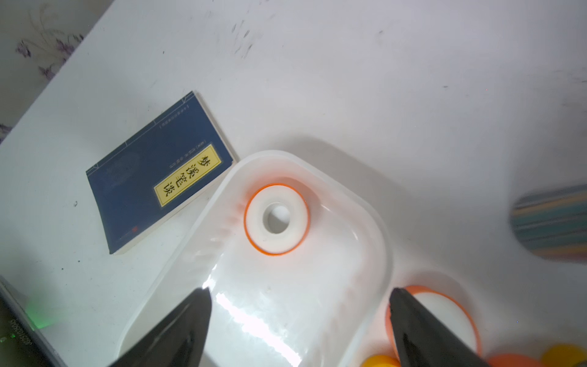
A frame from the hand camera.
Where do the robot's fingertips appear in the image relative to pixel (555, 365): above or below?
above

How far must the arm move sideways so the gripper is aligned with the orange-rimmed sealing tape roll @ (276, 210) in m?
left by 0.024

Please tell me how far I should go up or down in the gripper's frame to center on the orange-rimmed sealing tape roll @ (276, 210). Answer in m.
down by 0.049

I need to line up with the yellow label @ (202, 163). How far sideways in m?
left by 0.122

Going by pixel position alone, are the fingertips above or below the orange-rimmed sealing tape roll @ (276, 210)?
below

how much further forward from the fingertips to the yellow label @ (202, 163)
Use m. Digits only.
0.184

